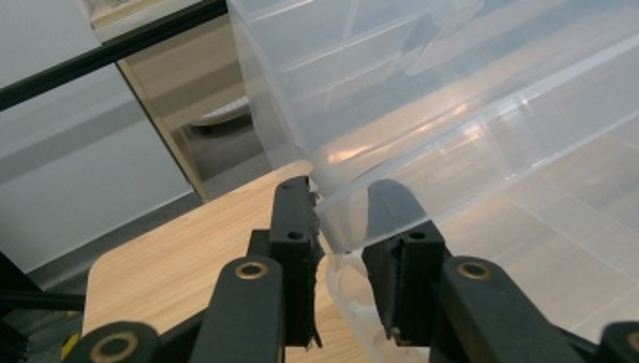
farther of pixel x=121, y=290 and pixel x=216, y=130: pixel x=216, y=130
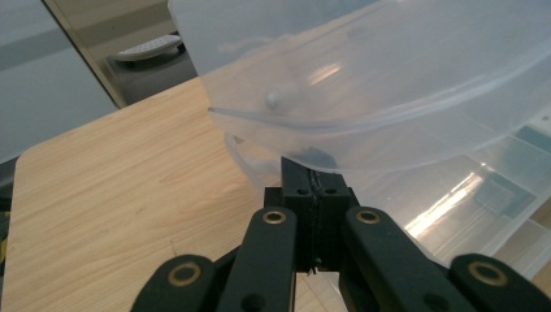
farther of pixel x=40, y=40 and pixel x=450, y=177: pixel x=40, y=40
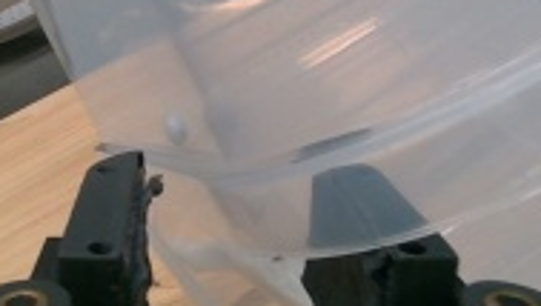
farther of pixel x=356, y=301 and pixel x=7, y=87: pixel x=7, y=87
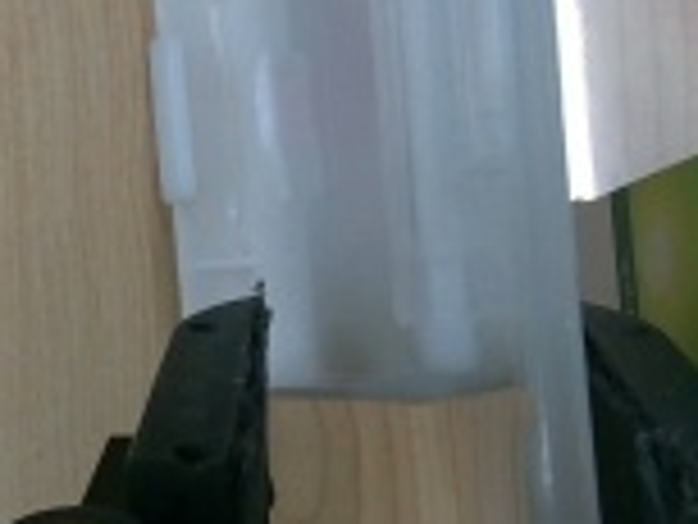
farther of pixel x=198, y=344 and pixel x=595, y=111: pixel x=595, y=111
